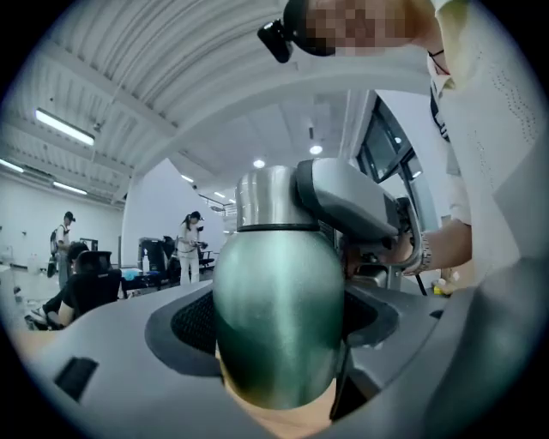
> Find the depth of the surface at <193, 270>.
[A] 123.1 centimeters [B] 196.6 centimeters
B
> Range to the surface at <312, 214>?
[A] 4.2 centimeters [B] 2.5 centimeters [C] 1.4 centimeters [D] 7.0 centimeters
D
> How far away does the surface at <292, 229> sit from the point where this was shot?
[A] 6.5 centimeters [B] 3.8 centimeters
A
> Which is further into the scene, the surface at <230, 197> or the surface at <316, 189>?
[A] the surface at <230, 197> [B] the surface at <316, 189>
A
> Estimate the real-world distance between the surface at <230, 197> and the surface at <193, 270>.
[A] 379.2 centimeters [B] 256.0 centimeters
A
> From the surface at <292, 229>, how far is the surface at <316, 189>?
[A] 1.1 centimeters [B] 2.3 centimeters
B
